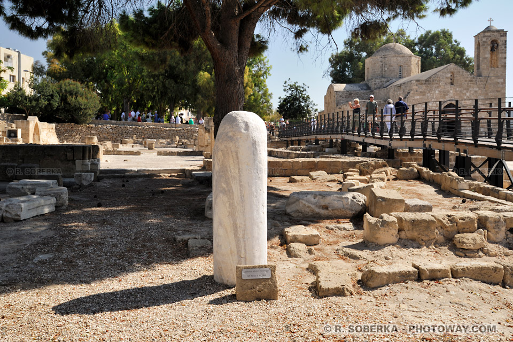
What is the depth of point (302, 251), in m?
4.99
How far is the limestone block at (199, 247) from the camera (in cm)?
509.4
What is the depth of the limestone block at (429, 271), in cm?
416.4
